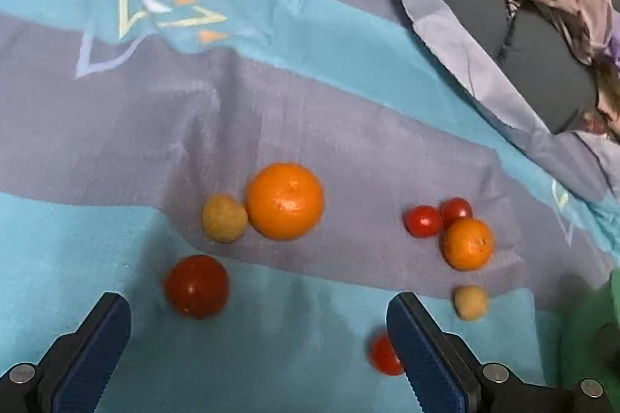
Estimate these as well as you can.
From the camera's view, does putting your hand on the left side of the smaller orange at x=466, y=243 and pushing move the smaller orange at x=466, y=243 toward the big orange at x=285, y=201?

No

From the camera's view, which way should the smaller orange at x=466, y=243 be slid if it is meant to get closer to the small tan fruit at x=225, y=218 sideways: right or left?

Left

